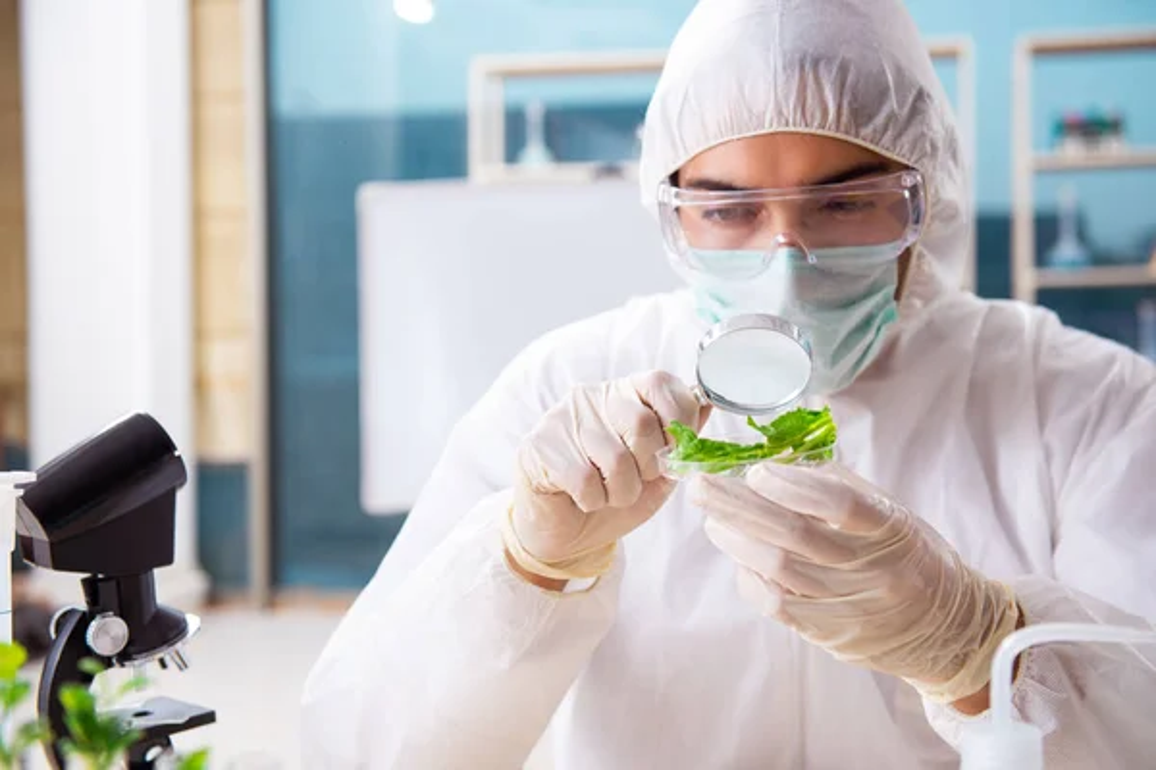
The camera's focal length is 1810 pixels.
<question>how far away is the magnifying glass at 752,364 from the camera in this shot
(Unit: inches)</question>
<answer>38.5 inches</answer>
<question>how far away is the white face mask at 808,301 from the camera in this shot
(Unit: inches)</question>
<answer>44.8 inches</answer>
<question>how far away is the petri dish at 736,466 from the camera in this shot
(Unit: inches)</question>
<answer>37.3 inches</answer>
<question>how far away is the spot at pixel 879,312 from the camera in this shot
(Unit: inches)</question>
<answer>46.0 inches</answer>
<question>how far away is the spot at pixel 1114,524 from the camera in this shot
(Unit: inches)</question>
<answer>43.4 inches</answer>
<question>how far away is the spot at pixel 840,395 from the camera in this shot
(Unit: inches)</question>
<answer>47.9 inches</answer>
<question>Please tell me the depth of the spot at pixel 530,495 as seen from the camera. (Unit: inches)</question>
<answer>40.7 inches</answer>
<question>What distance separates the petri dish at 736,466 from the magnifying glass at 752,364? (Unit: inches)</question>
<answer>2.5 inches</answer>
